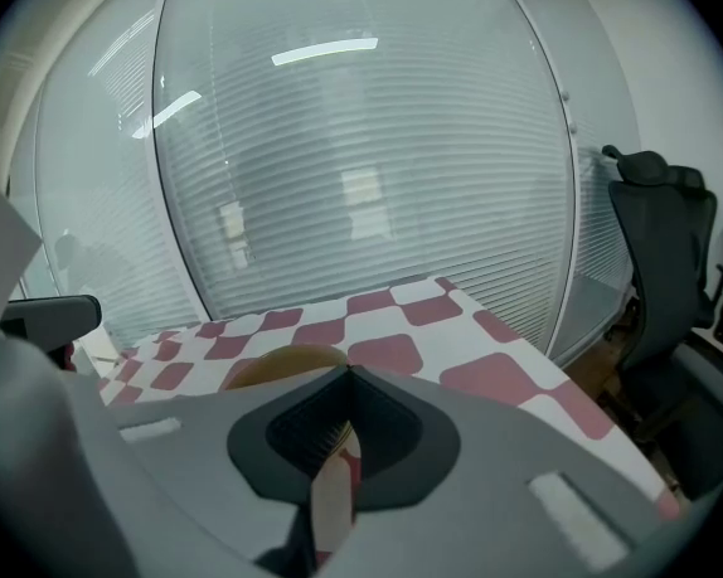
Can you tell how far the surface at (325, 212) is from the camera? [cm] 33.7 centimeters
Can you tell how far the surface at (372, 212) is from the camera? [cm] 34.4 centimeters
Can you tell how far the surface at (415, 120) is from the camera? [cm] 27.4 centimeters
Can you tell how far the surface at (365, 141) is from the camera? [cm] 28.8 centimeters
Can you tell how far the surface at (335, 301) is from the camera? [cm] 36.3 centimeters
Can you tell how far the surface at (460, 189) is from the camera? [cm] 33.5 centimeters
